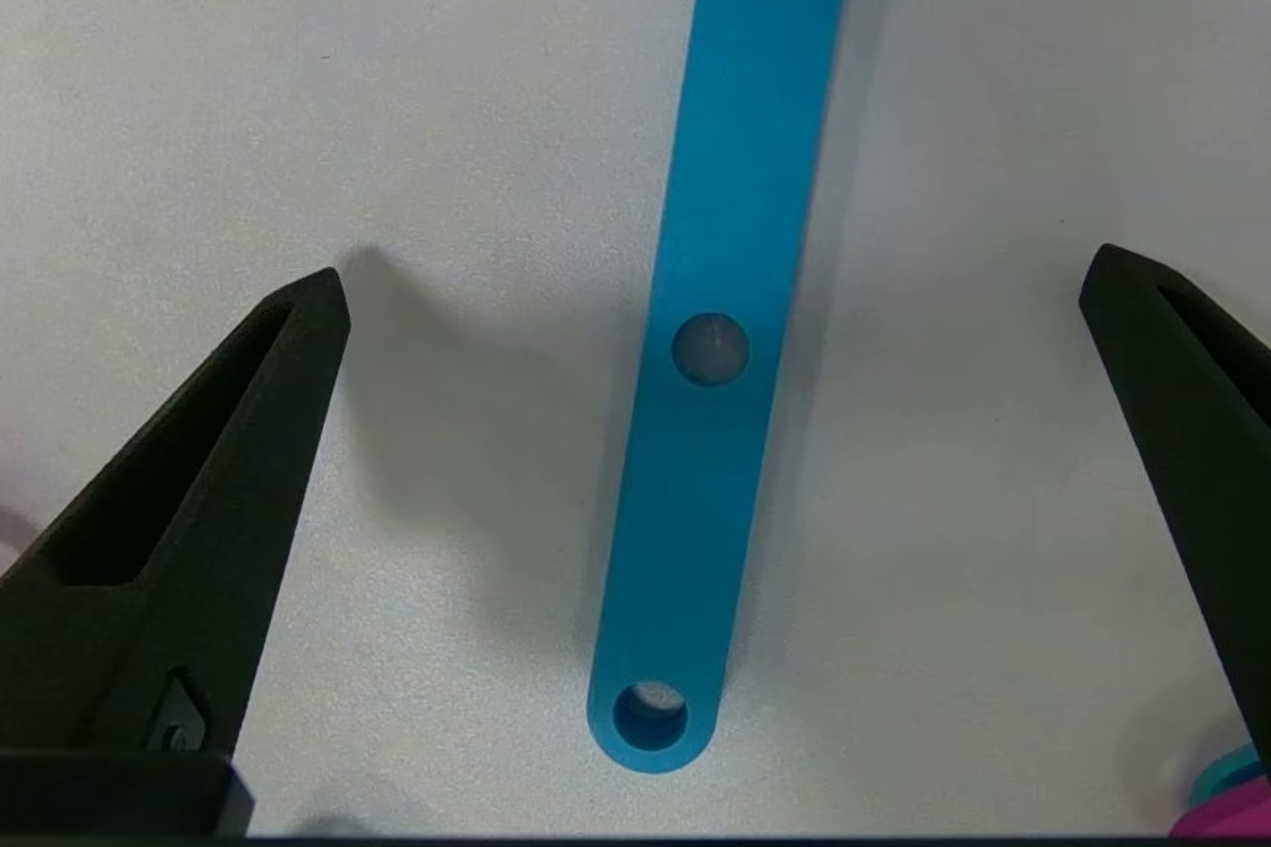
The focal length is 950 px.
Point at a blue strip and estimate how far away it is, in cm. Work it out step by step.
Pixel: (758, 64)
Opposite edges: (649, 315), (783, 336)
Span in the image = sqrt((783 - 649)^2 + (336 - 315)^2) = 136 px
Physical span: about 1.8 cm
Distance from the camera = focal length * physical span / span in the image = 950 * 1.8 / 136 = 12.6 cm
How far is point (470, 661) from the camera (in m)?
0.139
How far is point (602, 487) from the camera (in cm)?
13.6
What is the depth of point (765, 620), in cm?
13.7
